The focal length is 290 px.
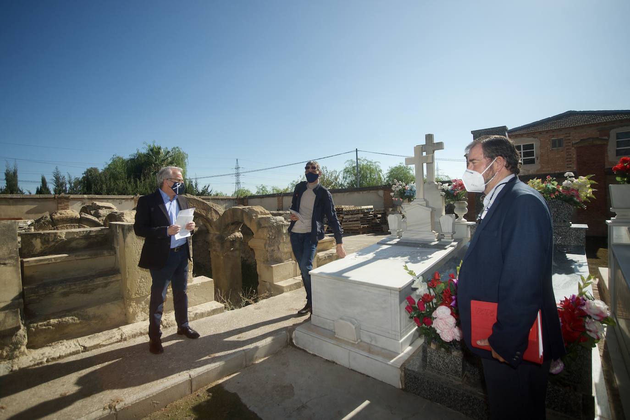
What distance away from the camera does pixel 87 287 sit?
3191mm

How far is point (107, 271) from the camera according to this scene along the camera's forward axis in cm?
345

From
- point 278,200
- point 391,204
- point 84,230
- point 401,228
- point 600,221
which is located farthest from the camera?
point 278,200

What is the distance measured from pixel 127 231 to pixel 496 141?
3.59 meters

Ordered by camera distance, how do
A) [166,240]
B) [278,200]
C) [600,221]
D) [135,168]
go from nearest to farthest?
1. [166,240]
2. [600,221]
3. [278,200]
4. [135,168]

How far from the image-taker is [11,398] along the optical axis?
2152 mm

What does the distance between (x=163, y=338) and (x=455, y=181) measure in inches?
218

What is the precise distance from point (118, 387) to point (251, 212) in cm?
461

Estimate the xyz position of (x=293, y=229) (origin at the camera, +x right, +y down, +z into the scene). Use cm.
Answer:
(-28, 26, 385)

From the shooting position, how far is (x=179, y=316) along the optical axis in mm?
3143

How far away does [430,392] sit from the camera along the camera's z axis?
2258mm

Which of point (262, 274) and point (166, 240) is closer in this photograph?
point (166, 240)

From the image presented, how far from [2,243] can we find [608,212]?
1526 centimetres

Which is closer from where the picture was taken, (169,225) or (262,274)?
(169,225)

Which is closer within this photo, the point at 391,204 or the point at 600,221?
the point at 600,221

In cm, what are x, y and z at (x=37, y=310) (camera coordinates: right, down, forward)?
(-282, 102, 294)

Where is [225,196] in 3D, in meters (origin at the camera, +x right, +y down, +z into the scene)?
(-7.32, -1.07, 23.77)

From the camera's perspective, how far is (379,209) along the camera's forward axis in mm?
15930

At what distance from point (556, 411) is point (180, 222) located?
11.0 feet

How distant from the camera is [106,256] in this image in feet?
11.4

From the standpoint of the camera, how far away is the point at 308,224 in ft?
12.4

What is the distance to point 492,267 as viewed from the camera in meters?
1.35

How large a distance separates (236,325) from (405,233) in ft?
10.2
